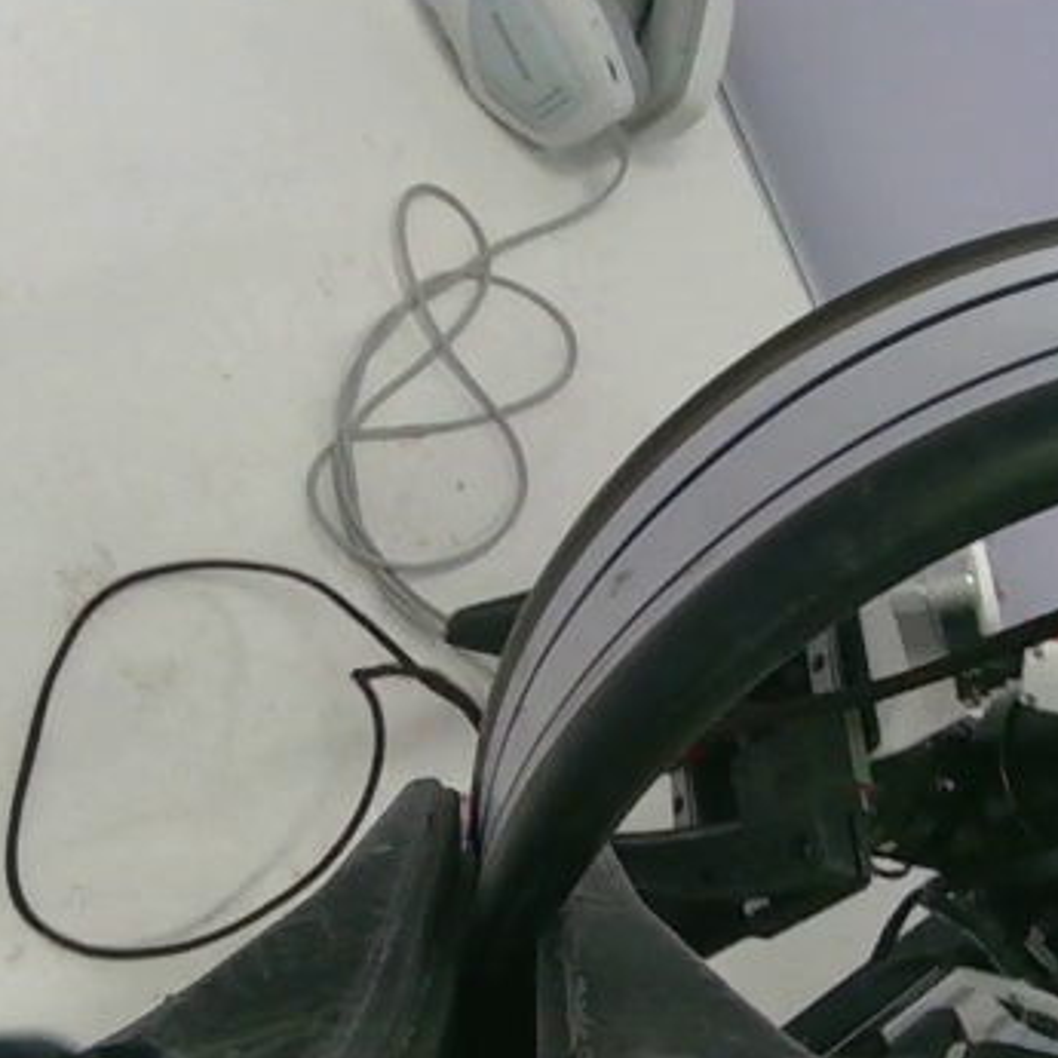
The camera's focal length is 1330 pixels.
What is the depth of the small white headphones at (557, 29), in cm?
75.3
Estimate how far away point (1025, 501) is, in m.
0.085
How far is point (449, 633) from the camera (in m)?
0.455
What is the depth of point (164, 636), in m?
0.596
